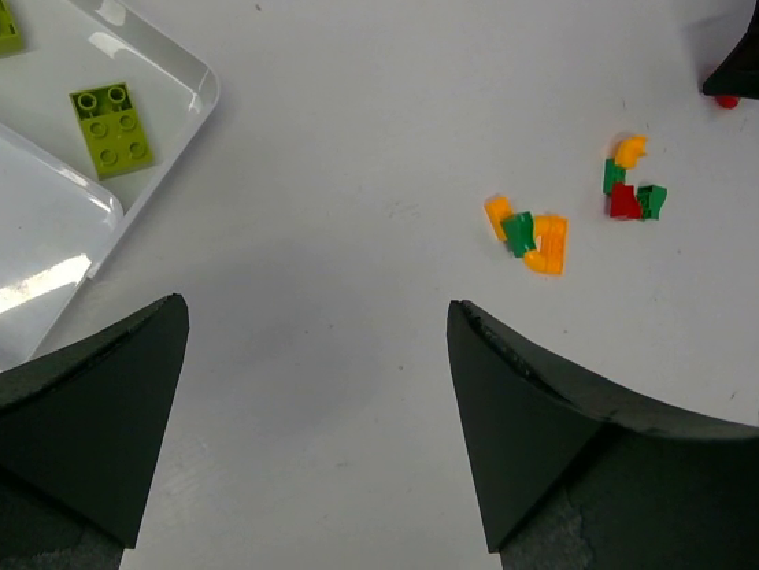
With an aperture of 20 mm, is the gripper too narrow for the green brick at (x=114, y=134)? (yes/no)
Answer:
yes
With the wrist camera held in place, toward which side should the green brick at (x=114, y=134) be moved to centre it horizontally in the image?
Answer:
right
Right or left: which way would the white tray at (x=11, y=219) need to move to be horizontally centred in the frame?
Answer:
right
